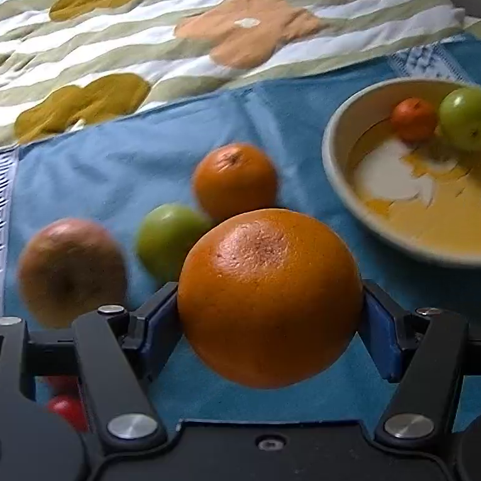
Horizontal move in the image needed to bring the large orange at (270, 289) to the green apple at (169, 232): left.
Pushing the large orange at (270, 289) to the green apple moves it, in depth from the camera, farther
